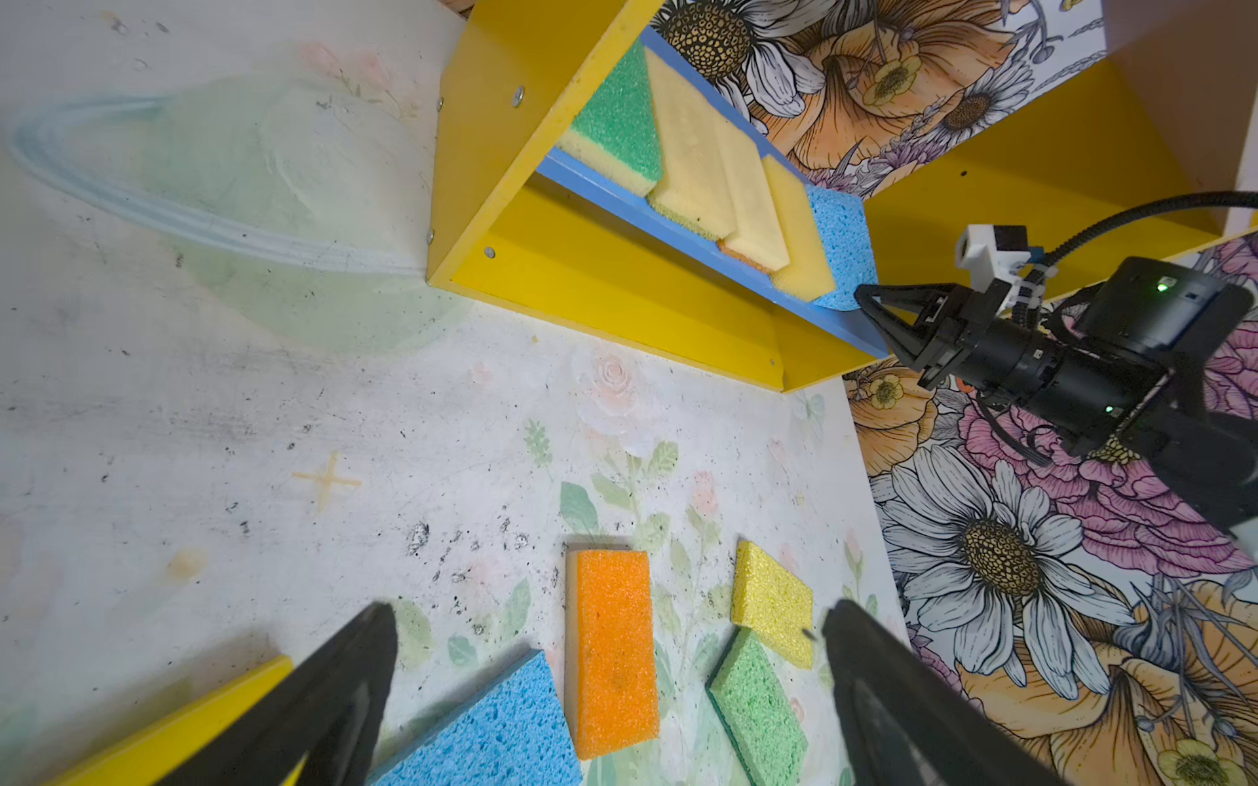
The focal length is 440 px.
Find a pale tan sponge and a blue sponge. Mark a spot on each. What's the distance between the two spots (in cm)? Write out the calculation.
Pale tan sponge: pixel (688, 198), depth ~ 27.8 cm
Blue sponge: pixel (836, 208), depth ~ 44.7 cm
Gap in the image plane ~ 18.7 cm
Depth gap = 44.7 - 27.8 = 16.9 cm
Distance = sqrt(gap in the image plane**2 + depth gap**2) = sqrt(18.7**2 + 16.9**2) = 25.2 cm
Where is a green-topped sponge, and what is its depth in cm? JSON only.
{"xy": [749, 697], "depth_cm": 38.2}
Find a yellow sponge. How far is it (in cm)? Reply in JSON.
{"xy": [770, 596], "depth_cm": 44.8}
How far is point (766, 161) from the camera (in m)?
0.382
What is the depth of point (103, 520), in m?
0.189
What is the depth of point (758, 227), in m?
0.332
